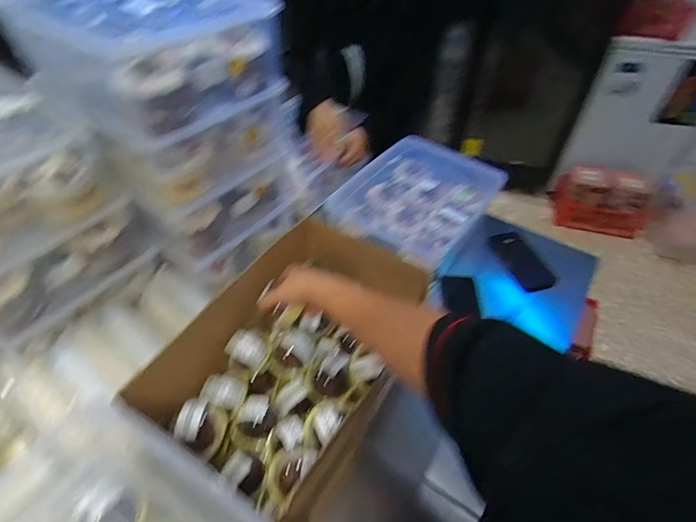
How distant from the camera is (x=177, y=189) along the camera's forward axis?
646 millimetres

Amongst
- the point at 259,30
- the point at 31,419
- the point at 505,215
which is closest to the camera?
the point at 31,419

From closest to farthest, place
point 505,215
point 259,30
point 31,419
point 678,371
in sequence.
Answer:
point 31,419 → point 259,30 → point 678,371 → point 505,215

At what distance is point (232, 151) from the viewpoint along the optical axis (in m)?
0.71

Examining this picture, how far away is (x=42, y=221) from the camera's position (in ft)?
1.98

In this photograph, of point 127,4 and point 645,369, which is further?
point 645,369

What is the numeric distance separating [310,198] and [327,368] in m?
0.54

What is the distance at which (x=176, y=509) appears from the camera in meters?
0.41

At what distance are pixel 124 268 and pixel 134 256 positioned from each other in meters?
0.03

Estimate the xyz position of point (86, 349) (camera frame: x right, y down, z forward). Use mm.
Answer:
(-411, 140, 620)

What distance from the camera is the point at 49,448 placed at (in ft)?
1.77

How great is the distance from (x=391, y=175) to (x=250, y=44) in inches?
17.31

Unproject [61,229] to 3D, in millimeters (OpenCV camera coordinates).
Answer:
(-454, -50, 625)

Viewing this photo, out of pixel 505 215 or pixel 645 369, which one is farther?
pixel 505 215

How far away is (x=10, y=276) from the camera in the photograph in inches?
23.46

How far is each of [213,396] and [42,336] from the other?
0.32 metres

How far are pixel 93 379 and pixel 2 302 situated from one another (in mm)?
185

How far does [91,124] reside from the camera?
23.01 inches

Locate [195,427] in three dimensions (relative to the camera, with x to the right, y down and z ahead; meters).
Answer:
(-0.202, 0.221, 0.523)

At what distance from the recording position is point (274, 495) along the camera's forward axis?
50.2 cm

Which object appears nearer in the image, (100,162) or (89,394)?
(89,394)

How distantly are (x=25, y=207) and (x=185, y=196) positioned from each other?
0.22 meters

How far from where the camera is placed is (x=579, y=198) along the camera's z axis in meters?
2.35
